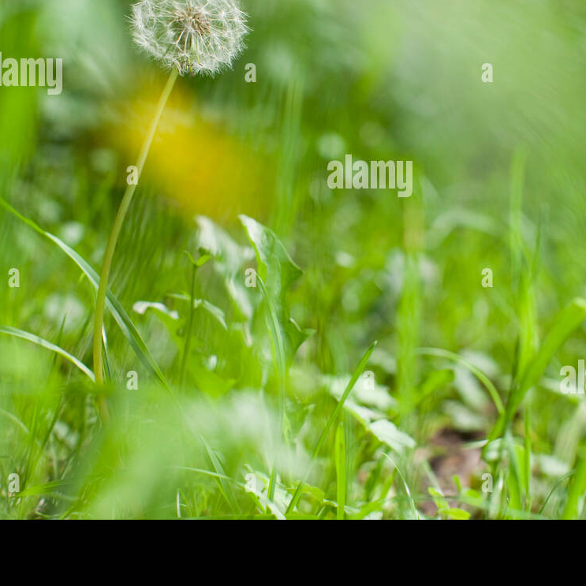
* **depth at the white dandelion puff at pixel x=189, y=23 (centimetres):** 42
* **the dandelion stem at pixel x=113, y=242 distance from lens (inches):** 16
